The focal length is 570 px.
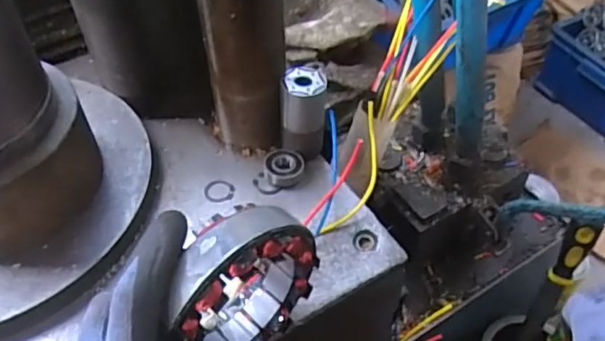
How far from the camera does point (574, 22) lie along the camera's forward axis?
3.768 feet

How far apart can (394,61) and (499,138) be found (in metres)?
0.180

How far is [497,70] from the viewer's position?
1000mm

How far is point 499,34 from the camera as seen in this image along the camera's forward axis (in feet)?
3.170

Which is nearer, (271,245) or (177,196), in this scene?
(271,245)

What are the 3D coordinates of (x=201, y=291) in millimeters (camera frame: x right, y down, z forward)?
(-52, 62, 296)

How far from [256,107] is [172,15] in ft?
0.324

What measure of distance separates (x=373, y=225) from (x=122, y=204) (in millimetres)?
200

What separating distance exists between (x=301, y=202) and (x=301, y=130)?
0.060 meters

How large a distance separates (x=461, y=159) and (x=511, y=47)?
507mm

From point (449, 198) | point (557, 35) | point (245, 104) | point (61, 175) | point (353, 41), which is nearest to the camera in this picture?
point (61, 175)

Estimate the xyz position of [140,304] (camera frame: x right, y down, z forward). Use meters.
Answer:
(-0.081, 0.067, 0.288)

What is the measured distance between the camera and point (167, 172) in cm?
49.7

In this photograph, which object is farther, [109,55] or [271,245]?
[109,55]

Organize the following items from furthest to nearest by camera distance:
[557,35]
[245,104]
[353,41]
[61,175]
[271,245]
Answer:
[557,35] > [353,41] > [245,104] > [61,175] > [271,245]

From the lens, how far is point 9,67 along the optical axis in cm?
37.6

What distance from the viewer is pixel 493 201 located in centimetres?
58.7

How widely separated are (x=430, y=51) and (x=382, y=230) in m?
0.183

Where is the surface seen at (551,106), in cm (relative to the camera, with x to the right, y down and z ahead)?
(52.1, -13.4, 118.3)

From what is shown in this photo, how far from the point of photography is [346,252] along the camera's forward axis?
17.42 inches

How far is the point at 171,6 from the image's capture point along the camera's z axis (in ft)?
1.482

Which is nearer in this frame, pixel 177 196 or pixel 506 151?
pixel 177 196

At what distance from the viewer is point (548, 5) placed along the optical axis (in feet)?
4.206
